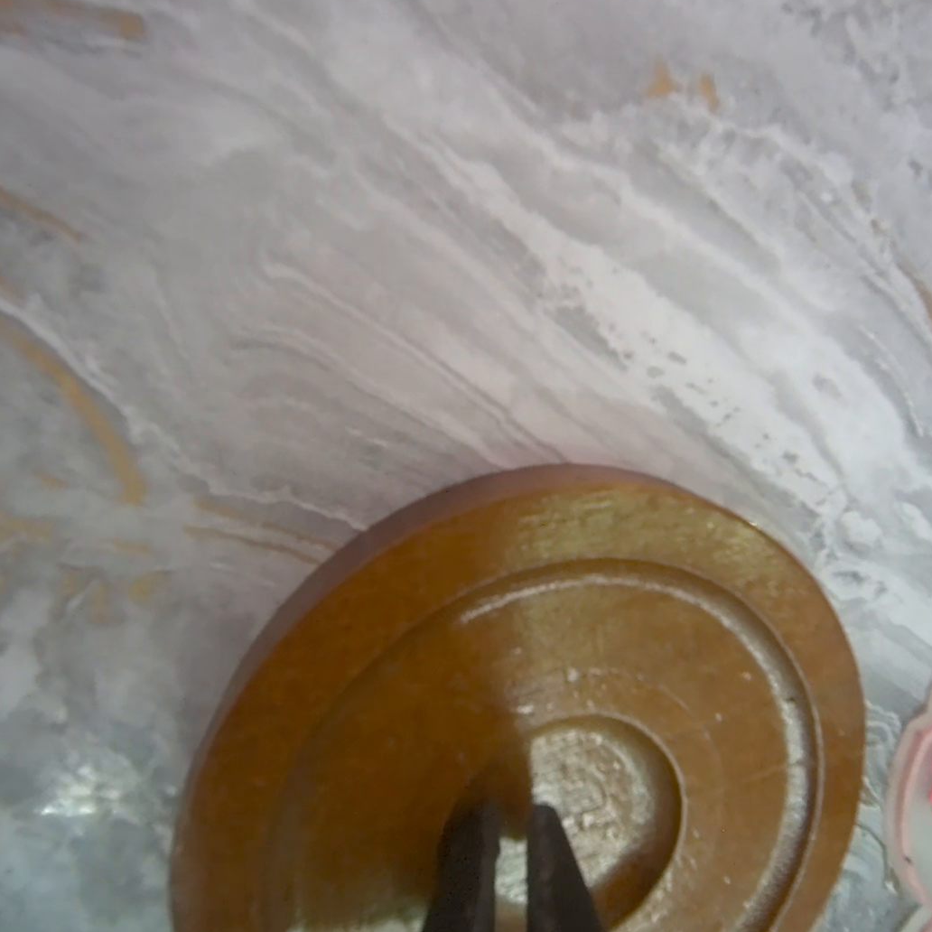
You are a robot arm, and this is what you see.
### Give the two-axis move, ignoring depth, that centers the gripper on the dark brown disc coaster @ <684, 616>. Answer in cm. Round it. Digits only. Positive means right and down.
(3, -3)

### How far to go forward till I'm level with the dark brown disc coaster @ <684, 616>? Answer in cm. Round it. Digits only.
1

